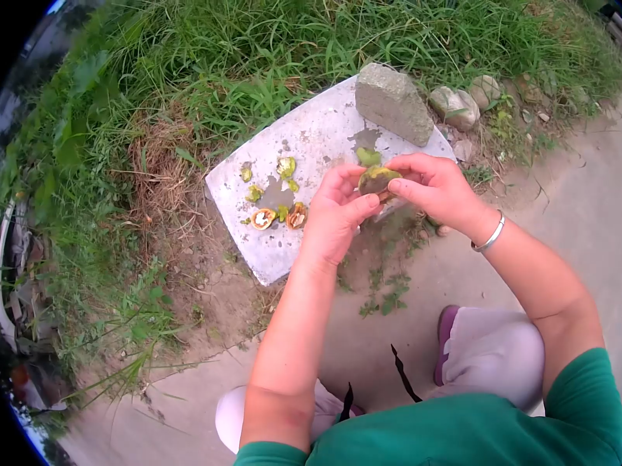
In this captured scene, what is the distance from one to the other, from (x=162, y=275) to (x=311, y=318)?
608 mm

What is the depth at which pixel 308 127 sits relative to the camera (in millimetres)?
405

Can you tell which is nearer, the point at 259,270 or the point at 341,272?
the point at 259,270

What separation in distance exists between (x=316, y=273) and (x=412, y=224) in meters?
0.375

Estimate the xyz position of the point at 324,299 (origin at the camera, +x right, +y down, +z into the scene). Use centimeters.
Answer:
(1.6, 8.0, 27.9)

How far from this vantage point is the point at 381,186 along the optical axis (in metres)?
0.249

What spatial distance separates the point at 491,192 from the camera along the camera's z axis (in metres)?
0.527

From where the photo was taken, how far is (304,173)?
40.0 cm

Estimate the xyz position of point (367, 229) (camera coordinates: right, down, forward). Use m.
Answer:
(0.140, -0.010, 0.580)

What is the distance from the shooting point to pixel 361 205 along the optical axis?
0.841 ft

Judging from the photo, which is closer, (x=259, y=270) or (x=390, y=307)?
(x=259, y=270)

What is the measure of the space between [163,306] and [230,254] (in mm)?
349

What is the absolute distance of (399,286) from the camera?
0.537 m

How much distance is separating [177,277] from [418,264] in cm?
70.9

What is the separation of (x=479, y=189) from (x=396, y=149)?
362mm

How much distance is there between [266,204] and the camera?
16.28 inches

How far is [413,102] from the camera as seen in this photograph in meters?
0.293

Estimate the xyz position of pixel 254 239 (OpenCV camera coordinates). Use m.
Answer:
(-0.101, 0.011, 0.415)

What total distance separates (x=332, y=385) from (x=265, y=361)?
0.420 metres

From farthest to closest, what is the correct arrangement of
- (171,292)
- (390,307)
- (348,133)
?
(171,292)
(390,307)
(348,133)

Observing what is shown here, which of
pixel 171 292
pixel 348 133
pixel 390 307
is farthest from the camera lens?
pixel 171 292

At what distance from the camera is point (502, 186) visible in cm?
51.5

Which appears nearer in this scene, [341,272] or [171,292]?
[341,272]
